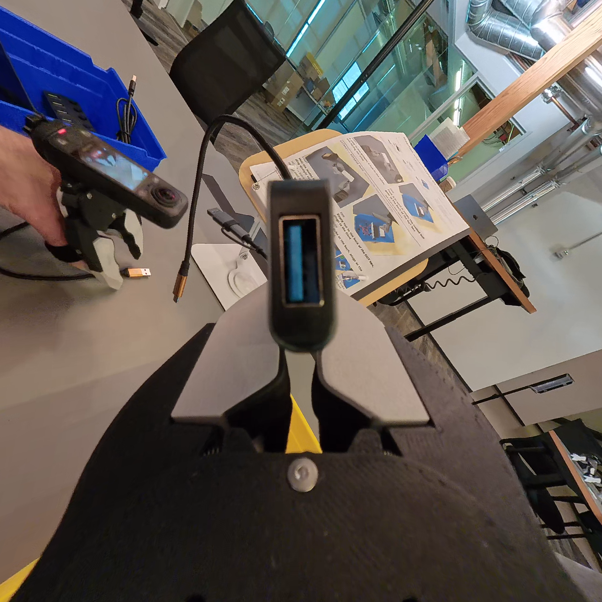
Estimate, in the real 3D scene, the distance from the black USB hub at pixel (301, 260) to the orange plug at pixel (180, 286).
Answer:
321 mm
Are the camera and the blue bin at pixel (75, 88) separated by more than 910 mm? (yes/no)
Answer:
no
How far does the camera sit from the black USB hub at pixel (301, 260)?
Answer:
62 mm
